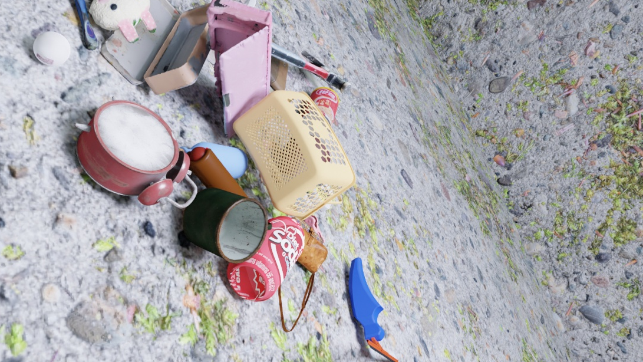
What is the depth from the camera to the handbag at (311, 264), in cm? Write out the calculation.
Edge pixels: (317, 220), (283, 330)
Real size parallel to the image plane: about 18.4 cm
Apparent size = sqrt((317 - 283)^2 + (330 - 220)^2) = 115 px
Focal length: about 540 px
Depth = focal length * real size / apparent size = 540 * 18.4 / 115 = 86.4 cm
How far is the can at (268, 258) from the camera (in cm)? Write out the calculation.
Edge pixels: (299, 223), (237, 294)
Real size parallel to the image plane: about 13.7 cm
Apparent size = sqrt((299 - 237)^2 + (294 - 223)^2) = 94 px
Depth = focal length * real size / apparent size = 540 * 13.7 / 94 = 78.7 cm
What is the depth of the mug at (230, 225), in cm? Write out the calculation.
Edge pixels: (186, 207), (260, 246)
Real size parallel to the image plane: about 11.1 cm
Apparent size = sqrt((260 - 186)^2 + (246 - 207)^2) = 84 px
Depth = focal length * real size / apparent size = 540 * 11.1 / 84 = 71.4 cm
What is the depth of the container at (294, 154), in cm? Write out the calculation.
Edge pixels: (266, 96), (324, 205)
Real size parallel to the image plane: about 19.9 cm
Apparent size = sqrt((324 - 266)^2 + (205 - 96)^2) = 123 px
Depth = focal length * real size / apparent size = 540 * 19.9 / 123 = 87.4 cm
